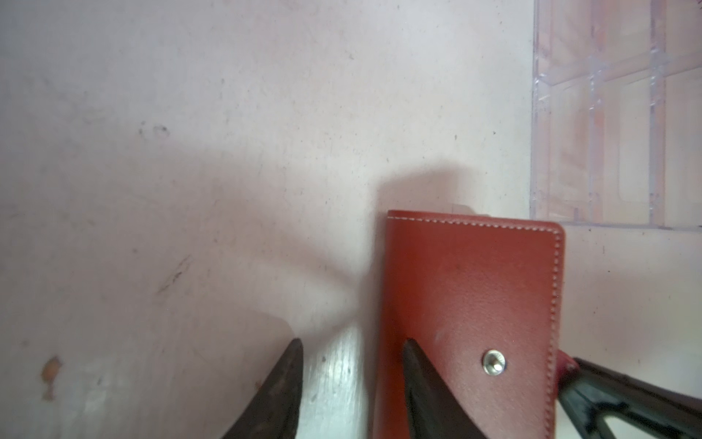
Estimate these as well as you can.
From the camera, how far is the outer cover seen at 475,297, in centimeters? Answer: About 9.4 cm from the camera.
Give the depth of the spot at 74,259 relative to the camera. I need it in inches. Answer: Depth: 2.7 in.
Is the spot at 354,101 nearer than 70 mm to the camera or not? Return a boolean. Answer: false
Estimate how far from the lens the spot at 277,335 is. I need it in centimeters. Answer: It's roughly 9.4 cm from the lens.
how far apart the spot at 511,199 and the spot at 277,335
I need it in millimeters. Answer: They're about 158 mm apart.
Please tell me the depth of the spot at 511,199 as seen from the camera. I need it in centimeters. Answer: About 16.1 cm from the camera.
